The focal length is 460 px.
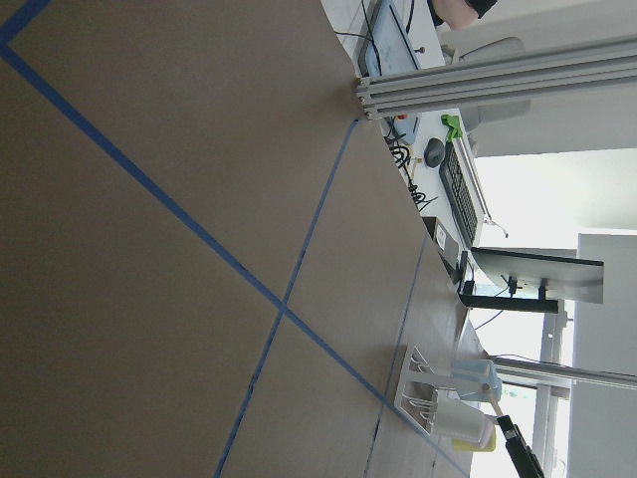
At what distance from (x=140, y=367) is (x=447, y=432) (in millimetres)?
673

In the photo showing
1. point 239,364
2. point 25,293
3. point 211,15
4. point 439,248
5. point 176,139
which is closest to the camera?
point 25,293

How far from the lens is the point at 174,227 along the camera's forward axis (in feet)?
1.48

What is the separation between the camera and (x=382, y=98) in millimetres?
738

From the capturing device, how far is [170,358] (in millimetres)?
451

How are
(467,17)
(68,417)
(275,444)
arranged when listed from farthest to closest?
(467,17), (275,444), (68,417)

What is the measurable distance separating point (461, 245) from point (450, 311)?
0.47m

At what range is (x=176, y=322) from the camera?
1.496ft

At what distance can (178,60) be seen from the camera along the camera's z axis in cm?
45.1

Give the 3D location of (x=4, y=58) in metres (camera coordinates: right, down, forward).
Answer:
(-0.220, -0.128, 0.322)

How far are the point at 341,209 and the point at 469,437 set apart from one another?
52.4cm

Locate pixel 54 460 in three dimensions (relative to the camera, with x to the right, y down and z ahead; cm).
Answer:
(-20.5, 17.0, 35.6)

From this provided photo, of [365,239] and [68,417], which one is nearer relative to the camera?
[68,417]

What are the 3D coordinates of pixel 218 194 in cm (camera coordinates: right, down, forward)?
(-10.8, -5.1, 50.0)

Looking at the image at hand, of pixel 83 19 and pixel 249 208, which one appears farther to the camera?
pixel 249 208

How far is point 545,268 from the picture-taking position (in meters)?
1.23

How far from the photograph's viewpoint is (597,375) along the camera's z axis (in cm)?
141.3

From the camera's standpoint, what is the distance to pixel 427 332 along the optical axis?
1.09 metres

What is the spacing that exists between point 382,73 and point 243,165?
2.002 ft

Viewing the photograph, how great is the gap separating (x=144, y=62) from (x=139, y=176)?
0.10 meters

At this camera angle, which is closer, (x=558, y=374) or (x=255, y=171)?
(x=255, y=171)

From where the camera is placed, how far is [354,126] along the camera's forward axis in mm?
758

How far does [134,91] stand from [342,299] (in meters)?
0.45
